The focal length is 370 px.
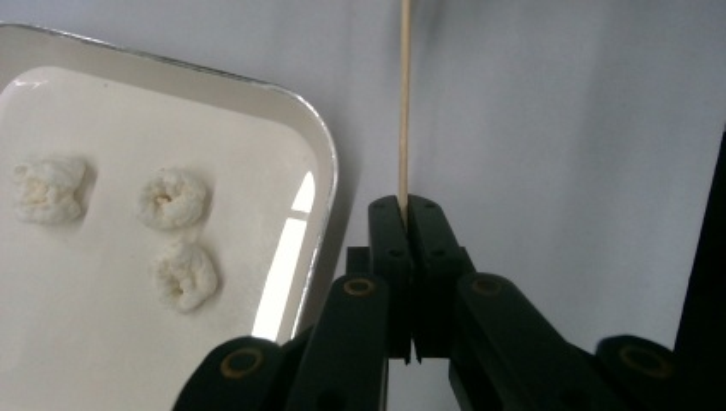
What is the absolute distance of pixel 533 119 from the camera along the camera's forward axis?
0.134m

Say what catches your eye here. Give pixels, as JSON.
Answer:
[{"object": "thin wooden skewer", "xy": [404, 103]}]

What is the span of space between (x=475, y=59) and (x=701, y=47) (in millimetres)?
79

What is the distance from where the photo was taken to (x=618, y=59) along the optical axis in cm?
13.3

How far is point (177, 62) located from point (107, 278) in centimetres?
8.4

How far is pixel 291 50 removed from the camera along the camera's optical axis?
14.2 centimetres

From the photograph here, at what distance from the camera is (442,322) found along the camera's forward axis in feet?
0.250

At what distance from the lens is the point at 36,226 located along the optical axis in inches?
5.55

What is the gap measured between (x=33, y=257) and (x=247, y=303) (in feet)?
0.280

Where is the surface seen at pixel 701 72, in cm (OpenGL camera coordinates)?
(12.0, 4.7, -13.1)

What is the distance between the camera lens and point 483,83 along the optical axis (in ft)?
0.447

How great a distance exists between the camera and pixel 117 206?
0.139m

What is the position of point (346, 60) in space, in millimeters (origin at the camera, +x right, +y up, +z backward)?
(-6, 55, -140)

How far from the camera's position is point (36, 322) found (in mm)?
139

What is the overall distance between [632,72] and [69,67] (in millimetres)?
211
